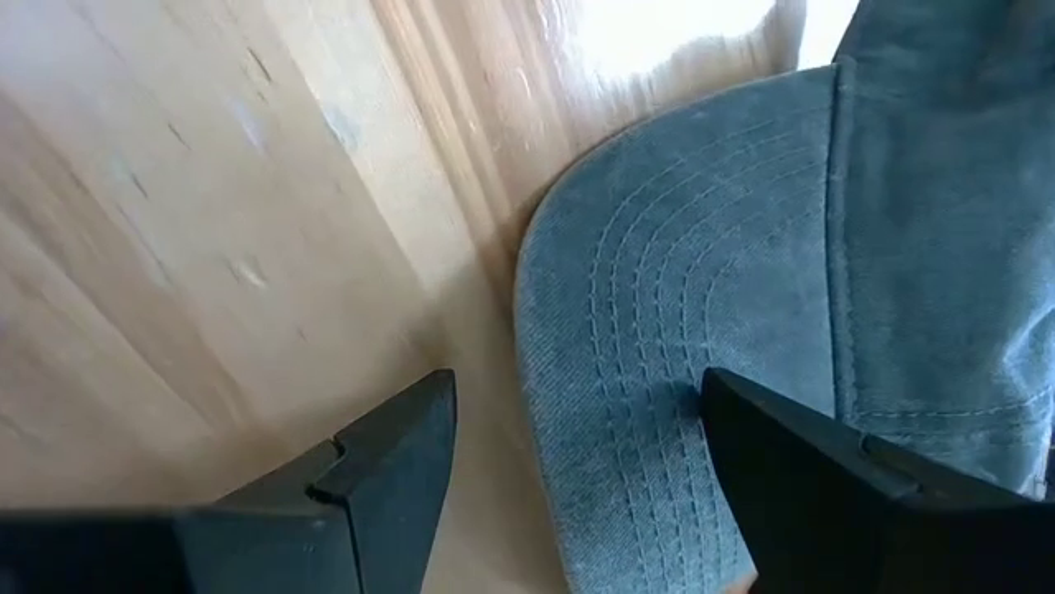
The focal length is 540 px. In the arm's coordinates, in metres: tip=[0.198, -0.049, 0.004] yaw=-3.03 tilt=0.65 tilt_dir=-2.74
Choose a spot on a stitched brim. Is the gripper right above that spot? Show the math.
Stitched brim: pixel (660, 297)
Going straight down, the gripper lands at: (572, 382)
Error right in the image ≈ 0.020 m
Error up in the image ≈ 0.017 m
Image right, in the arm's axes = (cos(yaw), sin(yaw)) = (cos(-3.03), sin(-3.03)) = (-0.994, -0.111)
Image up, in the arm's axes = (-sin(yaw), cos(yaw)) = (0.111, -0.994)
Move = error right × image right + error up × image up = 0.020 × (-0.994, -0.111) + 0.017 × (0.111, -0.994) = (-0.018, -0.019) m
Target = tip + move = (0.198, -0.049) + (-0.018, -0.019) = (0.180, -0.068) m
Length of the move = √((-0.018)² + (-0.019)²) = 0.026 m
Lined up (within 0.02 m)? 0.026 ≥ 0.02, so no
